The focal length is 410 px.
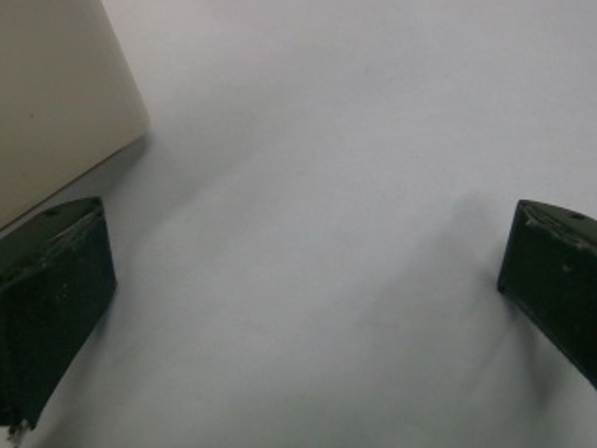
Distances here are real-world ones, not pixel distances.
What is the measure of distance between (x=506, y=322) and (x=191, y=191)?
0.083m

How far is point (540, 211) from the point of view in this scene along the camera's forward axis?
0.255 ft

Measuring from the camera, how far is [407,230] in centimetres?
10.5

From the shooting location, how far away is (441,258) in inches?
4.02

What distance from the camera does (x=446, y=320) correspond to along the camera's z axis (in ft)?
0.316

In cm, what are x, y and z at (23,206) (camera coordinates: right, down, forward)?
(-6.4, -0.4, 9.1)

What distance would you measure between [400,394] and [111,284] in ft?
0.227

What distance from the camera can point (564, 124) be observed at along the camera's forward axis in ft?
0.402

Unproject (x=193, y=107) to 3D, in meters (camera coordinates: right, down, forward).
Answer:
(-0.030, -0.033, 0.115)

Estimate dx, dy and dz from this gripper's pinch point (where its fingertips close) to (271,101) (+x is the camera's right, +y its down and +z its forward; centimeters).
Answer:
(-1.3, -3.8, 0.6)

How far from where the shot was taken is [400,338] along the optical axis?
0.307ft

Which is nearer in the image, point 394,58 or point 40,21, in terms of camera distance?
point 40,21

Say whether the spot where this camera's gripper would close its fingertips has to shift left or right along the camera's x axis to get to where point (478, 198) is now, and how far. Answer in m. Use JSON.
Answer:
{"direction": "right", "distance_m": 0.043}

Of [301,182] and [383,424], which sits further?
[301,182]

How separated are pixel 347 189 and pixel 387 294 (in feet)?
0.095

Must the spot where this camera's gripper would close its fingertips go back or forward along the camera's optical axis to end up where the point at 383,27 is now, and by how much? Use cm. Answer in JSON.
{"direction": "forward", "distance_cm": 2.1}

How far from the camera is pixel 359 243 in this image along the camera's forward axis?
0.335 feet

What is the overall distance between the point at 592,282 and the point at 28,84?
0.106 metres

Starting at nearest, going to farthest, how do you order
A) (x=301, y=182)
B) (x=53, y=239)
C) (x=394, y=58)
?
(x=53, y=239)
(x=301, y=182)
(x=394, y=58)

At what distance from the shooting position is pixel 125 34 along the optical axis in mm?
124

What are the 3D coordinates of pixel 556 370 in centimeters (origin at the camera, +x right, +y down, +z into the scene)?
(5.7, 3.2, 9.1)

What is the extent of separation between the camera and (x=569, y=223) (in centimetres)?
7.3

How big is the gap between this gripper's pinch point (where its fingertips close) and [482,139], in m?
0.055

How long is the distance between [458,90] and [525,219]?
2.37 inches

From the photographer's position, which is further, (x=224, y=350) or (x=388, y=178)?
(x=388, y=178)

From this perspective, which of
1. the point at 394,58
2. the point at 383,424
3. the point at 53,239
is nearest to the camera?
the point at 53,239

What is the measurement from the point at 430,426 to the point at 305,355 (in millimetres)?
30
